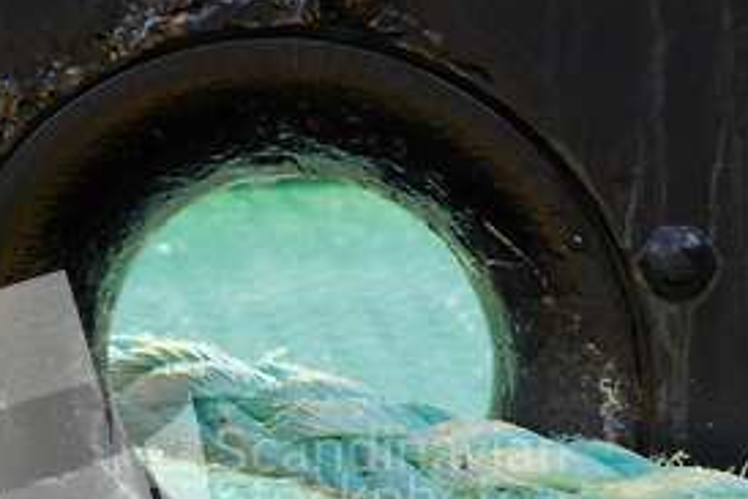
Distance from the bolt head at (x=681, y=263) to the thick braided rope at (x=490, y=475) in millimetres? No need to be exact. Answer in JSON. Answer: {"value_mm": 143}
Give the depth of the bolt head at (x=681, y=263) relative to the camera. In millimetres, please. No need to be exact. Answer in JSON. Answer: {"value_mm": 901}
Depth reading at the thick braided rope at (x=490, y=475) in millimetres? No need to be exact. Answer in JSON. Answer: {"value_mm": 928}
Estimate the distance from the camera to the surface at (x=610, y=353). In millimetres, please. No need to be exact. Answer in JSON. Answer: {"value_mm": 925}
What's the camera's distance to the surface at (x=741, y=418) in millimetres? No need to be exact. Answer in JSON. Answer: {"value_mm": 916}
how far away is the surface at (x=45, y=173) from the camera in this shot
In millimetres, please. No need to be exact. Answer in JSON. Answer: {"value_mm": 936}
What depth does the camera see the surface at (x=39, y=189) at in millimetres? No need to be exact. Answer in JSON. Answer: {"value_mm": 939}
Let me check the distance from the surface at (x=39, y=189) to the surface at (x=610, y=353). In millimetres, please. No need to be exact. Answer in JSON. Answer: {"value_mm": 306}
